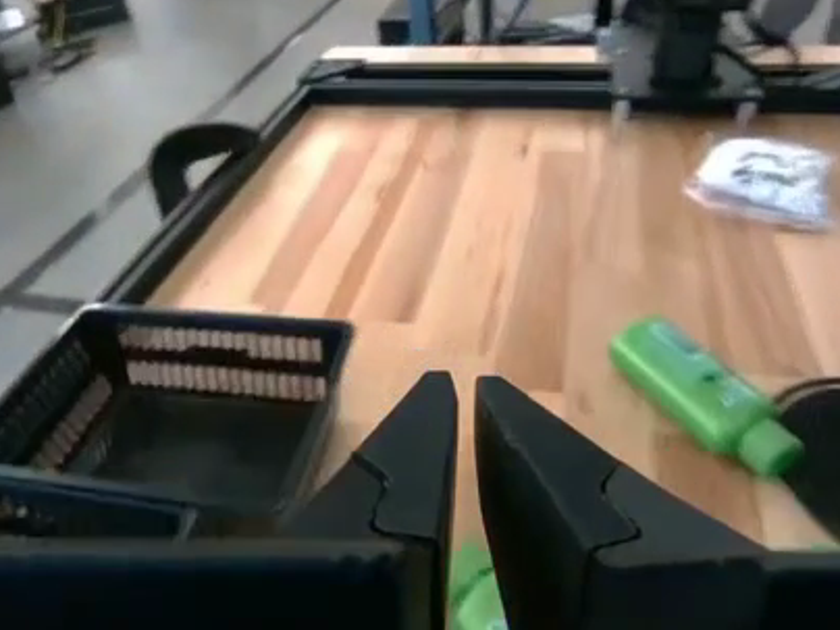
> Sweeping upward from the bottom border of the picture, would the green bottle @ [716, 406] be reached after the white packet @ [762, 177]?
no
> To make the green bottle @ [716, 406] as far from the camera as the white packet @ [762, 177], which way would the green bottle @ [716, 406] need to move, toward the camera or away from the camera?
away from the camera
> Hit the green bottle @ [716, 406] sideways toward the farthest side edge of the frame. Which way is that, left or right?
left
